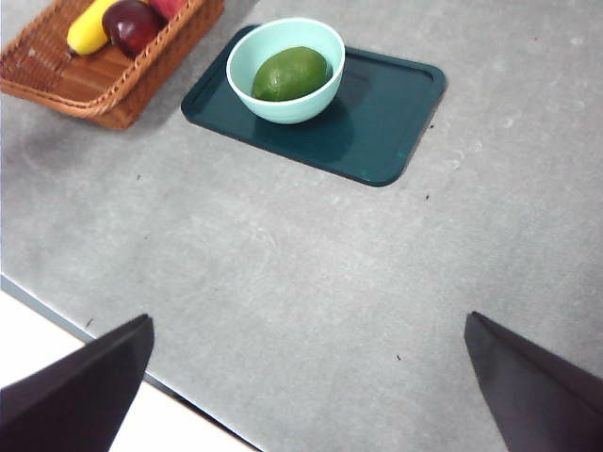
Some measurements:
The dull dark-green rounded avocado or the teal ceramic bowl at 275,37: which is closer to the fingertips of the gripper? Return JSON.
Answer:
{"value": "dull dark-green rounded avocado"}
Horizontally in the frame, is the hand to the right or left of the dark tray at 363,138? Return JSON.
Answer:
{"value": "left"}
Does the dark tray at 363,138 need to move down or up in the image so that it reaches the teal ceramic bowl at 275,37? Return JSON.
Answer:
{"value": "up"}
